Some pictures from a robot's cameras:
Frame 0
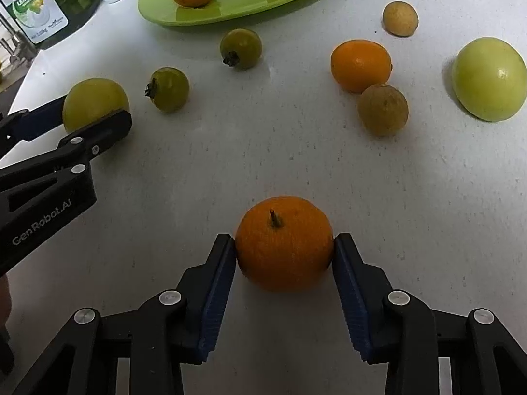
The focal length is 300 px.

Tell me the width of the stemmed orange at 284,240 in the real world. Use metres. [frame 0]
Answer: 0.037
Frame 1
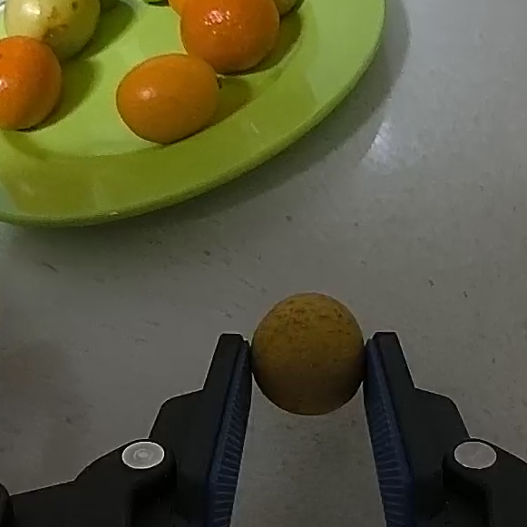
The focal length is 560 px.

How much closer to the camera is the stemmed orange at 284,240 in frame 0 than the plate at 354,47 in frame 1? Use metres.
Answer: 0.104
